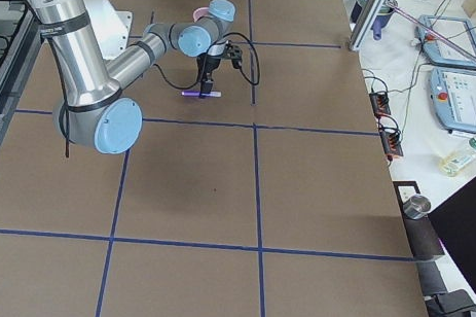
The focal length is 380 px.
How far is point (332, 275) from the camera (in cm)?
97.3
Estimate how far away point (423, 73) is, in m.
1.520
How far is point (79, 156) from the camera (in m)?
1.170
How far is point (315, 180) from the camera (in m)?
1.132
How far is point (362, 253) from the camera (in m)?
1.003
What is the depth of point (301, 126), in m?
1.244
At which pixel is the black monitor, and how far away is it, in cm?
(473, 227), 86.0 cm
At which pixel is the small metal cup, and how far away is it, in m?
(416, 207), 1.089 m
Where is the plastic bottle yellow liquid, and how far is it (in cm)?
(453, 162), 120.7 cm
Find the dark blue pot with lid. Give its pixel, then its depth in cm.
(383, 20), 164.7 cm
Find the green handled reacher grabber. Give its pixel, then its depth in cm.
(463, 50), 144.7 cm
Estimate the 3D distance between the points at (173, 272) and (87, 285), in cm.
21.7
